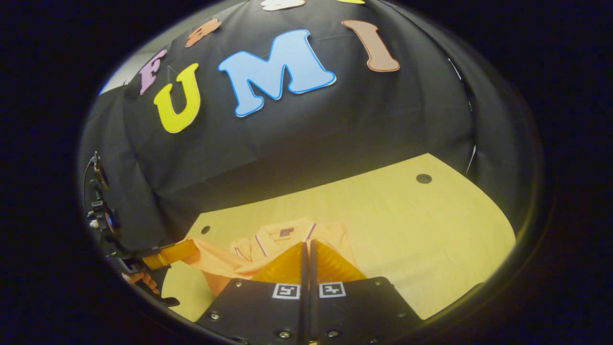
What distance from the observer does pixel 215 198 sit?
578mm

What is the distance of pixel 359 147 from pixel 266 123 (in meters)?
0.33

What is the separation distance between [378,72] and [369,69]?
1.34 inches

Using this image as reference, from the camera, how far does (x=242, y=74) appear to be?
37.5 centimetres

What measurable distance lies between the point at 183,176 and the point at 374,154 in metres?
0.81

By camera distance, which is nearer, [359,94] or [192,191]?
[359,94]

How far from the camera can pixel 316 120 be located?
1.484ft

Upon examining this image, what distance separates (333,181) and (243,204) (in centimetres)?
38.4

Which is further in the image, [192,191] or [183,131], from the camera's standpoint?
[192,191]

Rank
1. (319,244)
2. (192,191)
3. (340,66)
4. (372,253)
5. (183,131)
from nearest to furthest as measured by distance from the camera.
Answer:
(319,244)
(372,253)
(340,66)
(183,131)
(192,191)

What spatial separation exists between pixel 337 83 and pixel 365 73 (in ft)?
0.36

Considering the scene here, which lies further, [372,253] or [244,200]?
[244,200]

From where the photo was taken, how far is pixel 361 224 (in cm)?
34.4

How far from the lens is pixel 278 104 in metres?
0.43

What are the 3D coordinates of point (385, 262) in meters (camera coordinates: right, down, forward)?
(0.151, 0.189, 0.225)

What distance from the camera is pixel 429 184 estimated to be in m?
0.36

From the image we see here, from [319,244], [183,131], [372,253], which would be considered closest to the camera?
[319,244]

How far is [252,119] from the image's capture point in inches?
17.69

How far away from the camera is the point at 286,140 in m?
0.48

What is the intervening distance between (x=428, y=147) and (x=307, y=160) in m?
0.52

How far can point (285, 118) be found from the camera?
449mm

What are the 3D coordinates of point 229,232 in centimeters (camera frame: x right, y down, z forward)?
(-26.8, 22.0, 44.8)

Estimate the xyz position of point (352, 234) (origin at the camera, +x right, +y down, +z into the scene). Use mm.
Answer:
(105, 153, 326)
